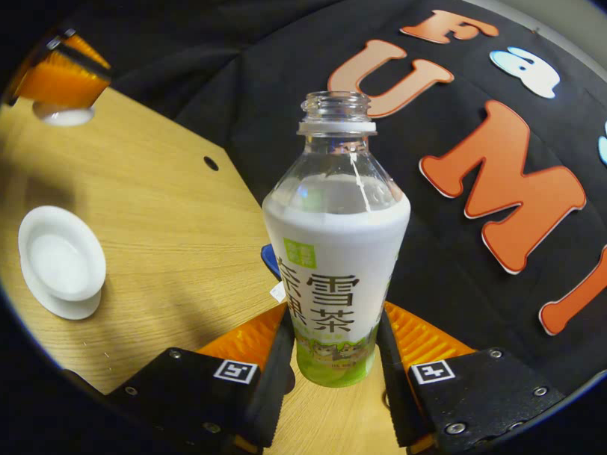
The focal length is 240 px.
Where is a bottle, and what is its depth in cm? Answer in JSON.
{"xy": [336, 208], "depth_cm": 7.9}
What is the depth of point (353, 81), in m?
0.617
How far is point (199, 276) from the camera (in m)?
0.301
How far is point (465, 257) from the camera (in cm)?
44.1
